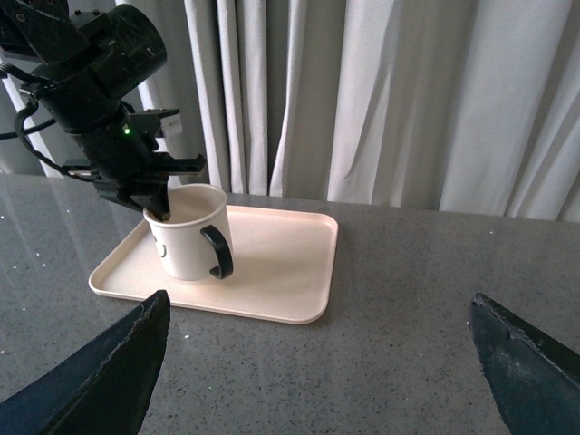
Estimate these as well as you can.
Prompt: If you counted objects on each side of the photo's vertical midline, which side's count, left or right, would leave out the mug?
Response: right

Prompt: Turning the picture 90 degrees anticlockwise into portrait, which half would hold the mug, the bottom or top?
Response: bottom

